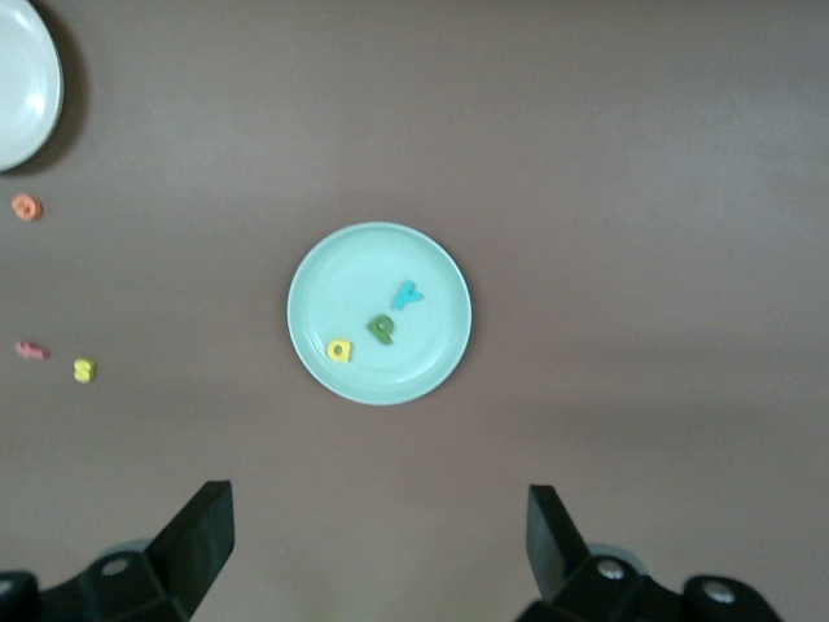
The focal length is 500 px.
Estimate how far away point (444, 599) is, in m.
0.625
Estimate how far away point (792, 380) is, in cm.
55.2
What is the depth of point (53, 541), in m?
0.641
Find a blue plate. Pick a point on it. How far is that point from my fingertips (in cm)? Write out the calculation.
Where the fingertips would meet: at (384, 495), depth ≈ 16.4 cm
Blue plate: at (378, 298), depth ≈ 55.8 cm
Ahead = object depth − fingertip depth = 55.8 − 16.4 = 39.4 cm
Right of the fingertips ≈ -3.2 cm
Down from the fingertips ≈ -7.6 cm
Distance = √(ahead² + right² + down²) = √(39.4² + (-3.2)² + (-7.6)²) = 40.3 cm
